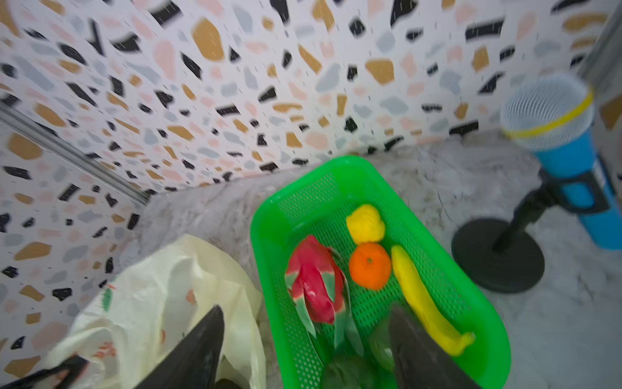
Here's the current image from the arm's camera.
### Of the spot at (501, 13) and the spot at (61, 172), which sits deeper in the scene?
spot at (61, 172)

### The spot at (363, 62) is how far from the blue microphone located at (551, 135)? Measure in inches. Just the number.
12.2

### Which one is closer to the lens, the spot at (308, 146) or the blue microphone located at (551, 135), in this image?
blue microphone located at (551, 135)

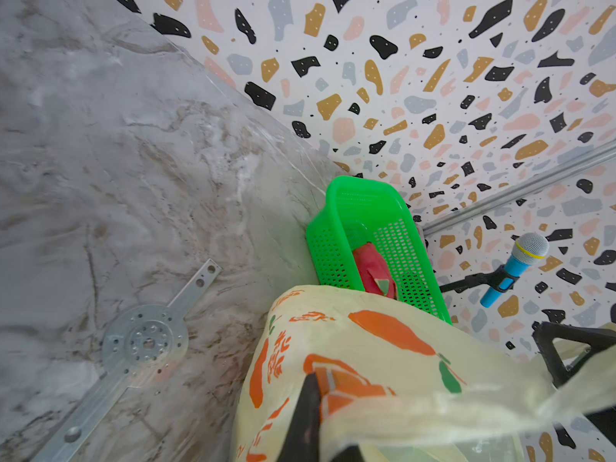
### Of the spot at (410, 193) and the red-pink fruit located at (373, 272), which sits deeper in the scene?
spot at (410, 193)

### The red-pink fruit located at (373, 272) is how far from the green basket located at (358, 200)? Measure in inches. Just the number.
6.0

